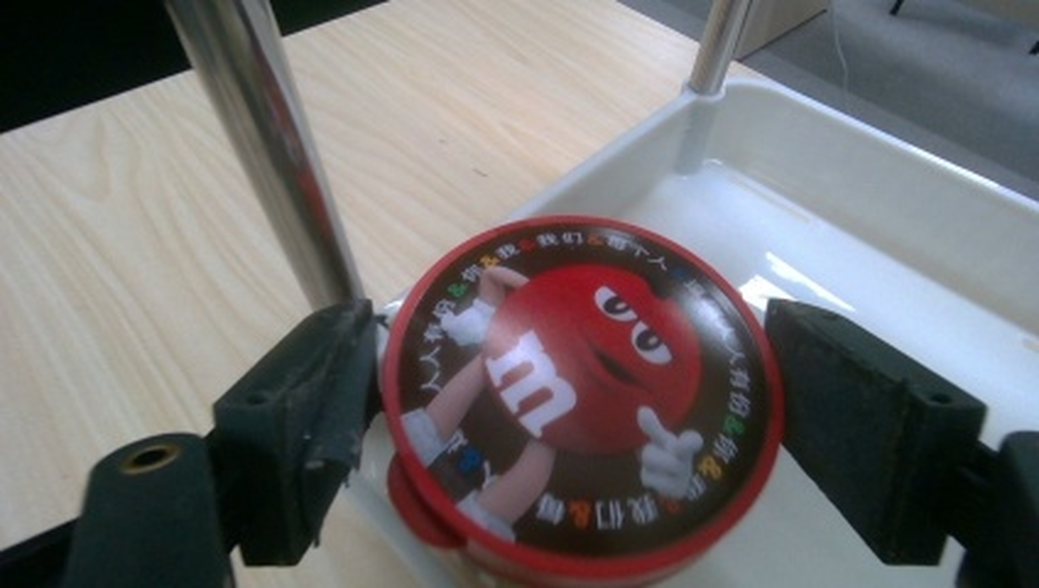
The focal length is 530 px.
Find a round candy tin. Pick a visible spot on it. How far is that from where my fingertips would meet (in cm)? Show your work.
Where the fingertips would meet: pixel (560, 325), depth: about 11.2 cm
Round candy tin: pixel (581, 395), depth: about 8.2 cm
Forward = object depth - fingertip depth = 8.2 - 11.2 = -3.0 cm
Right of the fingertips: about 0.1 cm
Down from the fingertips: about 0.9 cm
Total distance = sqrt(forward^2 + right^2 + down^2) = sqrt((-3.0)^2 + 0.1^2 + 0.9^2) = 3.1 cm
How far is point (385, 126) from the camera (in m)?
0.302
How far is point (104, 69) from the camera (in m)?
0.511
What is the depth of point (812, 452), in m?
0.083
